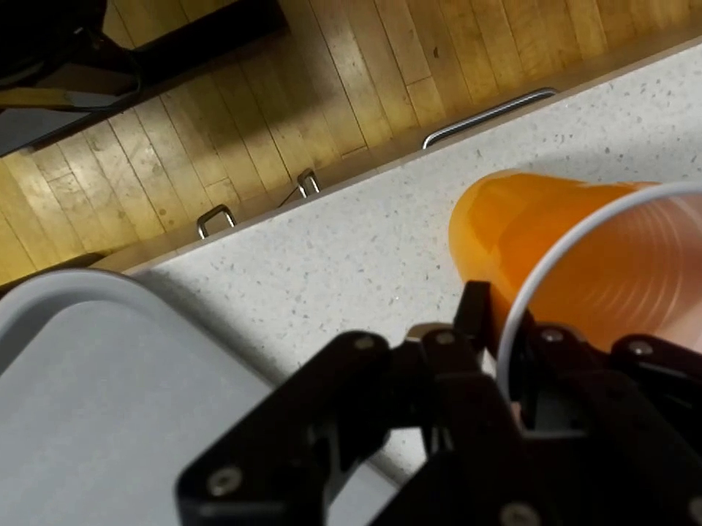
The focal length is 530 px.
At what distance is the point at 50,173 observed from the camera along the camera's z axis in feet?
3.79

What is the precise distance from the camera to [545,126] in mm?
256

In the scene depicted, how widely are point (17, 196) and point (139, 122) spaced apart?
12.18 inches

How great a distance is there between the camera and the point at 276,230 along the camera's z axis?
0.27 m

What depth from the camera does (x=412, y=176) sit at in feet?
0.87

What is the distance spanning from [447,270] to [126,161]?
1.03 metres

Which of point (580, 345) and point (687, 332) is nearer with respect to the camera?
point (580, 345)

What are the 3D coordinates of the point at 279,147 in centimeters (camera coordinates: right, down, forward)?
(-14.8, -24.3, 112.8)

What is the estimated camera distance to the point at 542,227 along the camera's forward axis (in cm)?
15.0

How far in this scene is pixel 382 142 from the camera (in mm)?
1121

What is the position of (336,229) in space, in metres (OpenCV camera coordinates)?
(-0.007, -0.017, 0.273)

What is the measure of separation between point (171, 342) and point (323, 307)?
0.08 metres

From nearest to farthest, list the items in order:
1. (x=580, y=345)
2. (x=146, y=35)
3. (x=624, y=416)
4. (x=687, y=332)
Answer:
1. (x=624, y=416)
2. (x=580, y=345)
3. (x=687, y=332)
4. (x=146, y=35)

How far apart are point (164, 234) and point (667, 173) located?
1083mm

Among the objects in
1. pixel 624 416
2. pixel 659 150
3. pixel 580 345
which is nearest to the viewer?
pixel 624 416

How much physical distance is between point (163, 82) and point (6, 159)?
15.13 inches

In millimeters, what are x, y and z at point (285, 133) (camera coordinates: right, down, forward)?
(-135, -270, 1120)

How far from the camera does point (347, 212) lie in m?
0.27

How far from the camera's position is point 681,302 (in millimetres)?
189

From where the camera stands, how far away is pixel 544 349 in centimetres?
12.1

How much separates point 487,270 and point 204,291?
165 millimetres

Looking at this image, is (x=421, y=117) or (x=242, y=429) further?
(x=421, y=117)
